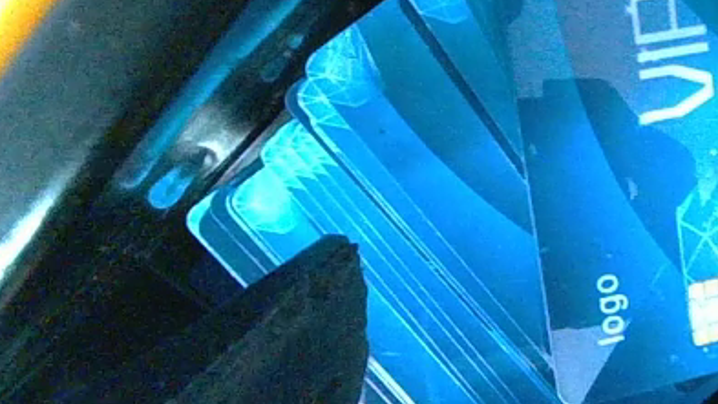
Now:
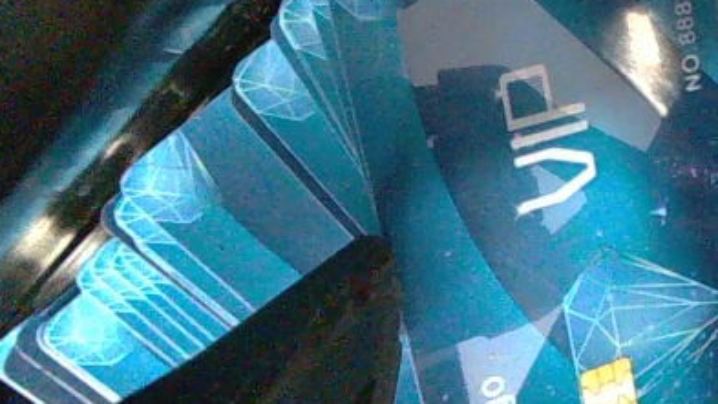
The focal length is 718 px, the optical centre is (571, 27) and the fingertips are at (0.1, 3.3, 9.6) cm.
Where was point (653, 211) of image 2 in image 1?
out of view
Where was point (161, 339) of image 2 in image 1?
[323, 214]
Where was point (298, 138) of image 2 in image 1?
[452, 39]
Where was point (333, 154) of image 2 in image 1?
[480, 55]
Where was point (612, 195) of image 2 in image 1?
out of view
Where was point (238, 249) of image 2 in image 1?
[395, 136]
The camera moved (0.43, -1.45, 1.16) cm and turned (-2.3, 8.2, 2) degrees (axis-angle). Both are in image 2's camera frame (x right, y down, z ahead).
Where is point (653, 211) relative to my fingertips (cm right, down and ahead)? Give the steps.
Same point in image 1: out of view, so can't triangulate
Depth ≈ 10.5 cm
Right of the camera = (x − centre x) × depth / focal length = (653 − 571) × 10.5 / 718 = 1.2 cm
Down from the camera = (y − centre y) × depth / focal length = (211 − 27) × 10.5 / 718 = 2.7 cm
From the fingertips = (right, down, depth) − fingertips = (1.2, 2.7, 10.5) − (0.1, 3.3, 9.6) = (1.1, -0.6, 0.9) cm
Between the fingers? maybe
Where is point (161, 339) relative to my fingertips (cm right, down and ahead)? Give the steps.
Same point in image 1: (323, 214)
Lens distortion: small
Without the rotation = (323, 214) rotated by (2.3, -8.2, -2) degrees = (211, 205)
Shift in y = 205 − 339 = -134 px
Pixels from centre = 205 − 27 = 178 px
Depth = (focal length × move down − pixels from centre × move ahead) / shift = (718 × (-1.45) − 178 × 1.16) / (-134) = (-1041.1 − 206.48) / (-134) = -1247.58 / (-134) = 9.3 cm
Right of the camera = (x − centre x) × depth / focal length = (161 − 571) × 9.3 / 718 = -5.3 cm
Down from the camera = (y − centre y) × depth / focal length = (339 − 27) × 9.3 / 718 = 4.0 cm
From the fingertips = (right, down, depth) − fingertips = (-5.3, 4.0, 9.3) − (0.1, 3.3, 9.6) = (-5.4, 0.7, -0.3) cm
Between the fingers? no
